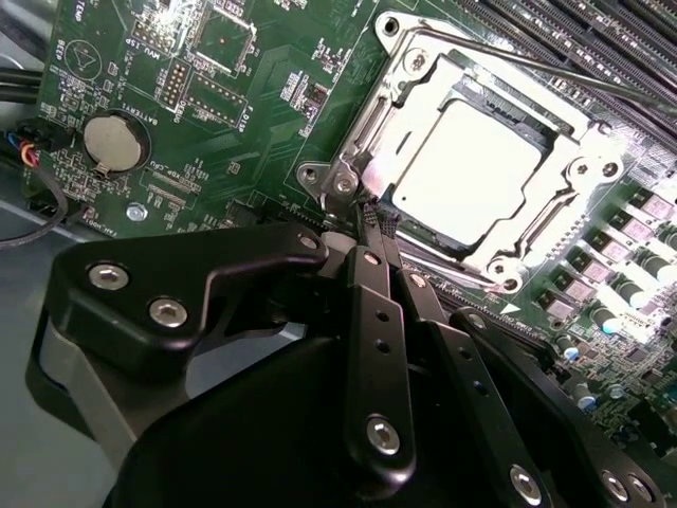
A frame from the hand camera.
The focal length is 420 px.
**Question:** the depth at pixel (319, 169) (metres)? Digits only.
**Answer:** 0.153

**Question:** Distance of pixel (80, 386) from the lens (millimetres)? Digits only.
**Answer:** 71

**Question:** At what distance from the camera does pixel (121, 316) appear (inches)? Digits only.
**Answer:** 2.7

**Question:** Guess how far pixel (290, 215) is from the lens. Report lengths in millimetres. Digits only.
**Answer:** 162

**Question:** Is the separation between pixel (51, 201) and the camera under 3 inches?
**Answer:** no

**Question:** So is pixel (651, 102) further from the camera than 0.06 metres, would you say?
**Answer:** yes

